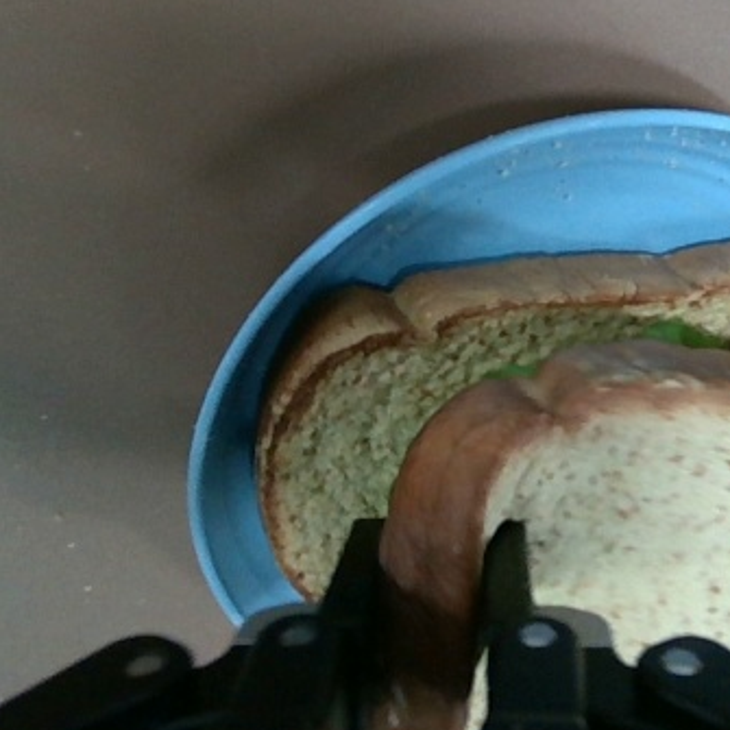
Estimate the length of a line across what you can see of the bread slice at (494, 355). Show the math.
Actual size ~ 12.4 cm
Edges: (258, 480), (707, 244)
Size in the image = sqrt((707 - 258)**2 + (480 - 244)**2) = 507 px
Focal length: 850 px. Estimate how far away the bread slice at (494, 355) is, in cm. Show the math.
Depth = focal length * actual size / size in the image = 850 * 12.4 / 507 = 20.8 cm
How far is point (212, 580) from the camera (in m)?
0.21
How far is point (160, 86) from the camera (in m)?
0.17
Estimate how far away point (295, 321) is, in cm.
19.4
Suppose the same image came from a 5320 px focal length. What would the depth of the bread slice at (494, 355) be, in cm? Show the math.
Depth = focal length * actual size / size in the image = 5320 * 12.4 / 507 = 130.1 cm
